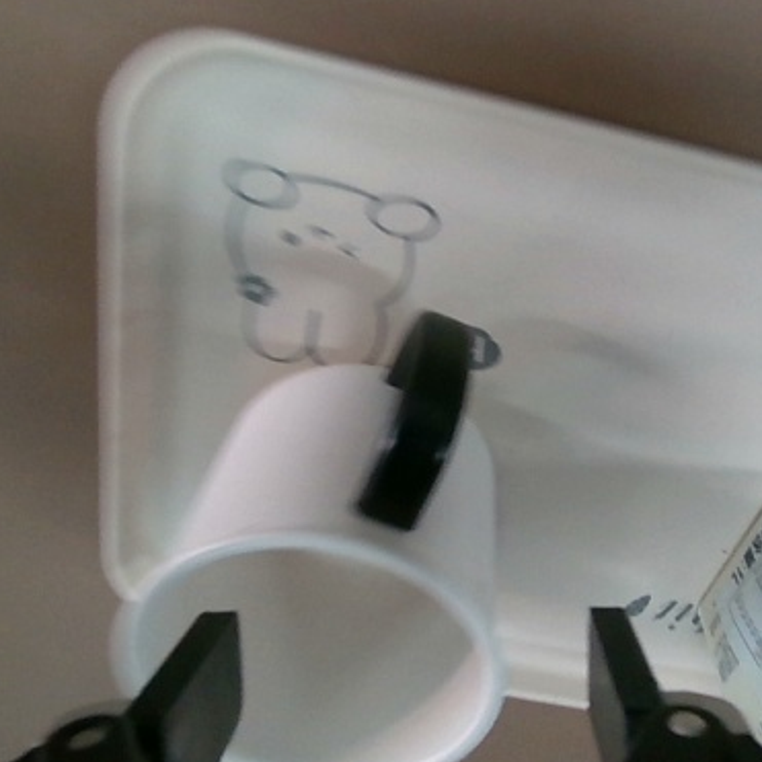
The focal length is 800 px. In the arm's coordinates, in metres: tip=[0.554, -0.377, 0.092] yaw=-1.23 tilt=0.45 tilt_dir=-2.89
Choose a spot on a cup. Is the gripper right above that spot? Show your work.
Cup: pixel (339, 526)
Spot straight below the gripper: (425, 563)
Offset right in the picture ≈ -0.019 m
Offset up in the picture ≈ 0.009 m
Picture right, in the arm's axes = (cos(yaw), sin(yaw)) = (cos(-1.23), sin(-1.23)) = (0.334, -0.942)
Picture up, in the arm's axes = (-sin(yaw), cos(yaw)) = (0.942, 0.334)
Move = offset right × picture right + offset up × picture up = -0.019 × (0.334, -0.942) + 0.009 × (0.942, 0.334) = (0.002, 0.021) m
Goal = tip + move = (0.554, -0.377) + (0.002, 0.021) = (0.556, -0.356) m
Distance to move = √(0.002² + 0.021²) = 0.021 m
Lined up (within 0.02 m)? 0.021 ≥ 0.02, so no
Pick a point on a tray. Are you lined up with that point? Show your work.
Tray: pixel (703, 323)
Spot straight below the gripper: (425, 563)
Offset right in the picture ≈ 0.078 m
Offset up in the picture ≈ 0.018 m
Picture right, in the arm's axes = (cos(yaw), sin(yaw)) = (cos(-1.23), sin(-1.23)) = (0.334, -0.942)
Picture up, in the arm's axes = (-sin(yaw), cos(yaw)) = (0.942, 0.334)
Move = offset right × picture right + offset up × picture up = 0.078 × (0.334, -0.942) + 0.018 × (0.942, 0.334) = (0.043, -0.067) m
Goal = tip + move = (0.554, -0.377) + (0.043, -0.067) = (0.597, -0.444) m
Distance to move = √(0.043² + (-0.067)²) = 0.080 m
Lined up (within 0.02 m)? 0.080 ≥ 0.02, so no
